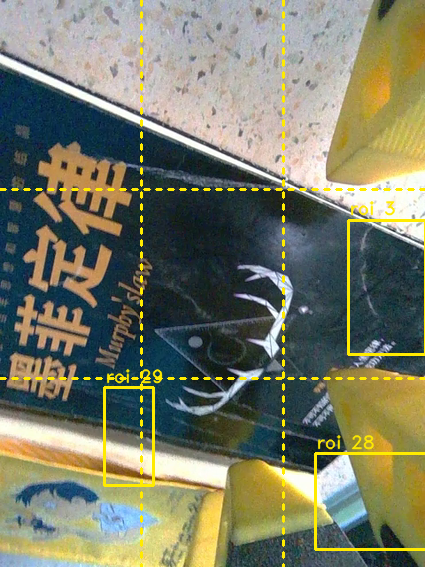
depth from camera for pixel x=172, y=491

19.8 centimeters.

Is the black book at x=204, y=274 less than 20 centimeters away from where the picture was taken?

Yes

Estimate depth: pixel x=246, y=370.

Roughly 15.4 centimeters from the viewpoint.

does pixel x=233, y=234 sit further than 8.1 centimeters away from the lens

Yes

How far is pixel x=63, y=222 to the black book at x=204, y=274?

About 5.0 centimeters apart.

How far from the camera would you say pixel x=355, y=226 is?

I'd estimate 11.8 centimeters.

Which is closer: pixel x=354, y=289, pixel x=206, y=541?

Pixel x=354, y=289 is nearer.

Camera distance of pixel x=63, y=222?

Somewhere near 11.1 centimeters.

